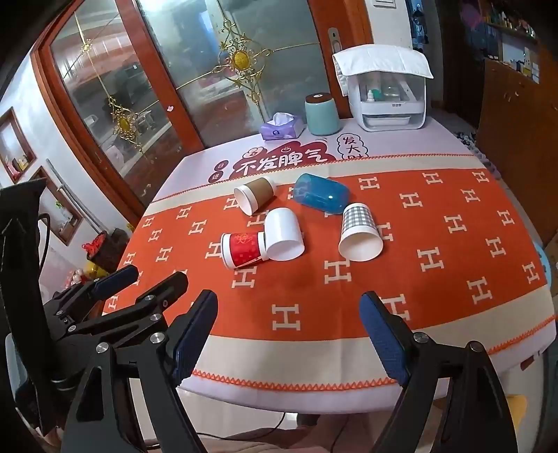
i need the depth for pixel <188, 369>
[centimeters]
7.3 centimeters
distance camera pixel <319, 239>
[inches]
16.5 inches
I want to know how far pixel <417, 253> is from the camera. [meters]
0.341 meters
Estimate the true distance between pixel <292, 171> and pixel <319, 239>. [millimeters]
257 millimeters
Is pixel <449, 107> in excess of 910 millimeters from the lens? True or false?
True
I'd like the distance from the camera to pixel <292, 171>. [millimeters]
583 millimeters
